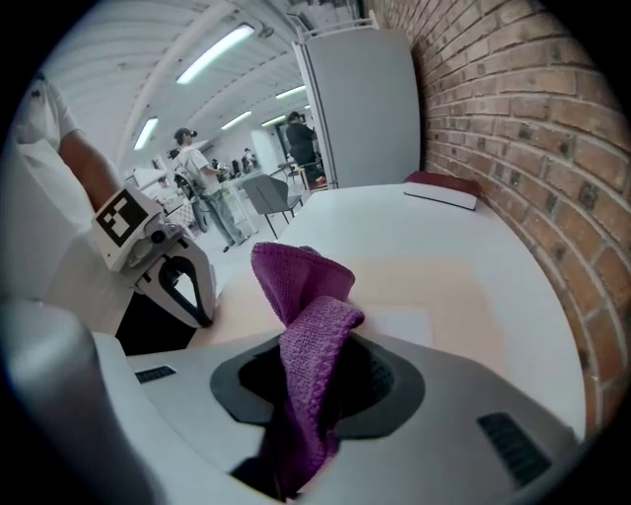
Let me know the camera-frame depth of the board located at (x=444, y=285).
Estimated at 18.4 cm.

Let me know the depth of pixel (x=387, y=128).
Estimated at 62.7 cm.

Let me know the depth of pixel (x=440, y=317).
Estimated at 15.5 cm.

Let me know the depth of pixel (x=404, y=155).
Estimated at 70.0 cm.

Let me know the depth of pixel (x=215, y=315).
Estimated at 18.2 cm.

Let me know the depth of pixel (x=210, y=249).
Estimated at 240.1 cm.

